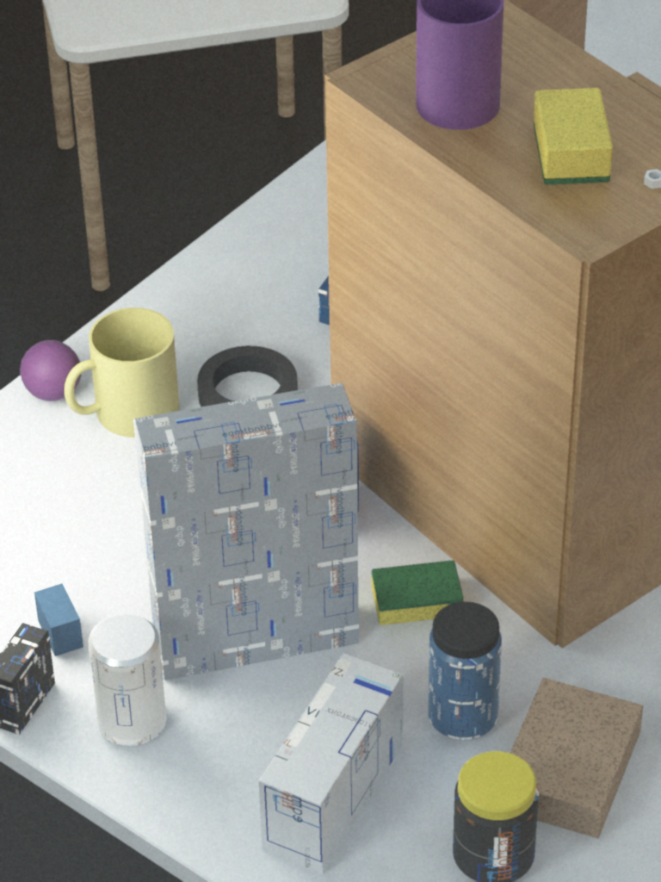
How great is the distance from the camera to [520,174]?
7.433 feet

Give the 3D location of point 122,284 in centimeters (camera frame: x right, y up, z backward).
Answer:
(-32.9, 24.7, -401.5)

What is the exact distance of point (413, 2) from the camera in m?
4.580

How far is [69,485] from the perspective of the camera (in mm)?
2687

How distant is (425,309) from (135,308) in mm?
432

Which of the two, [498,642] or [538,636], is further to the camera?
[538,636]

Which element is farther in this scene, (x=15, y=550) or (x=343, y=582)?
(x=15, y=550)

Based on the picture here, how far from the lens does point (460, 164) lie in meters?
2.278

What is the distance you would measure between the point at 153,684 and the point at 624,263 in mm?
594

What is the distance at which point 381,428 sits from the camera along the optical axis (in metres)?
2.595

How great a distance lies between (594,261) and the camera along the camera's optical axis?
2.175 metres

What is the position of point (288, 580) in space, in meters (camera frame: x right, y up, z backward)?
(-0.040, -0.134, -2.432)

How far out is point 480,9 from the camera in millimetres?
2307

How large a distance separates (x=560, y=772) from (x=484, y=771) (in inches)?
4.51

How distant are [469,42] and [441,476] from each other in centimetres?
48.5

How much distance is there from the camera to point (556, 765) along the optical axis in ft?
7.710

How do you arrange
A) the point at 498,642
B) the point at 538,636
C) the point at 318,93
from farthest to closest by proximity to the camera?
the point at 318,93
the point at 538,636
the point at 498,642
